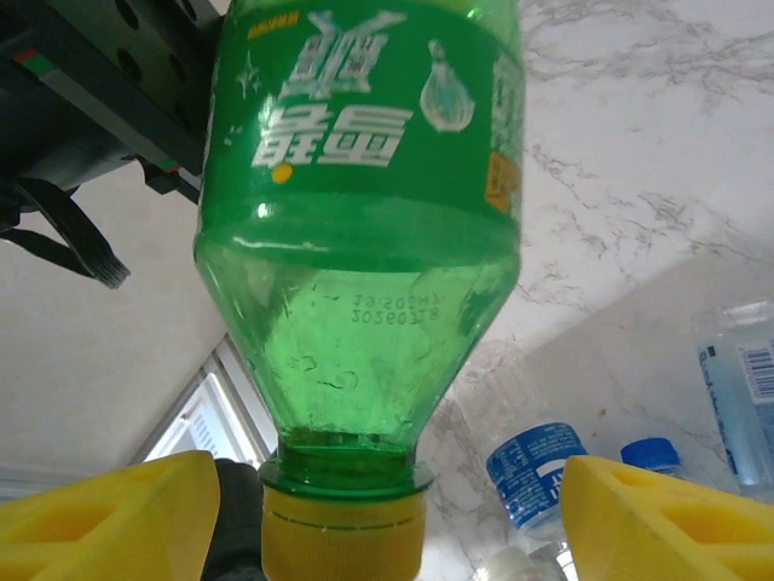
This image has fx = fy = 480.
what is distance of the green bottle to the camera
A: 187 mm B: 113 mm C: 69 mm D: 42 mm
C
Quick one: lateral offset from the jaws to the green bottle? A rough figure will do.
left by 4 mm
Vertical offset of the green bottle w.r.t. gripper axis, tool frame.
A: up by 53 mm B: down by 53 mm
A
